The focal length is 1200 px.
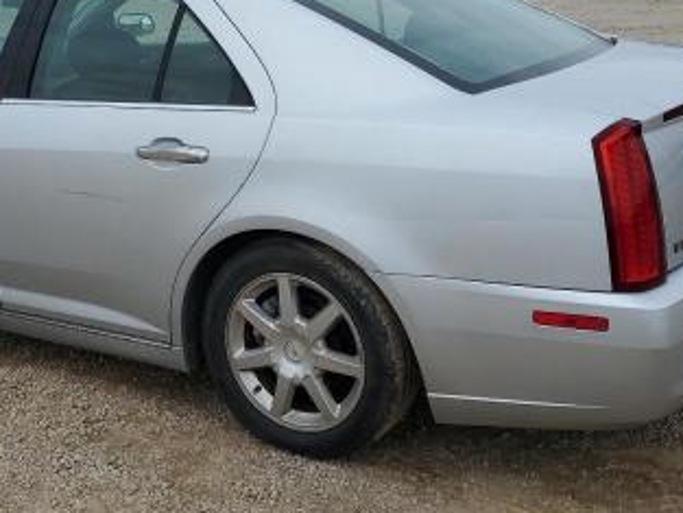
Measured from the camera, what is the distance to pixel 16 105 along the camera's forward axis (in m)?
4.00

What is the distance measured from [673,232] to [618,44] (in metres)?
1.26

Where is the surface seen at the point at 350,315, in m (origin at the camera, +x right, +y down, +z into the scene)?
(0.02, 0.16, 3.36)

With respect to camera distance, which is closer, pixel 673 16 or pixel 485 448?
pixel 485 448

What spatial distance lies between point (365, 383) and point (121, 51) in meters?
1.39

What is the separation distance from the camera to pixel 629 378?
3112mm

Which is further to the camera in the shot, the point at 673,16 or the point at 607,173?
the point at 673,16

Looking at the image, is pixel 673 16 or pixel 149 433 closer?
pixel 149 433

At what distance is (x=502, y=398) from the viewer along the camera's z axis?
3267 millimetres

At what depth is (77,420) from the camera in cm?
392

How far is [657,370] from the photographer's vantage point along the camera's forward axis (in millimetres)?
3104

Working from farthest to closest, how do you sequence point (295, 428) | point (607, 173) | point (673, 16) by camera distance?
point (673, 16) > point (295, 428) > point (607, 173)

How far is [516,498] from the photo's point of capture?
11.3ft

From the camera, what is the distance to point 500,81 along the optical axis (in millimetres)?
3509

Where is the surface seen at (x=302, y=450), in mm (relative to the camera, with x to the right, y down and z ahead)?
(-119, 577, 3603)

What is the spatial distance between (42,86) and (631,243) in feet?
6.76

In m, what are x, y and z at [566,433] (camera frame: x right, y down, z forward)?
(0.70, 0.55, 3.85)

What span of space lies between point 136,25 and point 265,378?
1.24 meters

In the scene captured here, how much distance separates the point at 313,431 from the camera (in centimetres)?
357

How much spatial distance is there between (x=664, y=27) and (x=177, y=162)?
1306 centimetres

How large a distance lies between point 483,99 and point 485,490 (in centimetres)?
111

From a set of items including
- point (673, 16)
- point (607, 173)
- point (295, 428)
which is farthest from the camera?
point (673, 16)

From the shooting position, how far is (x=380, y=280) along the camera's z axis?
10.7 ft
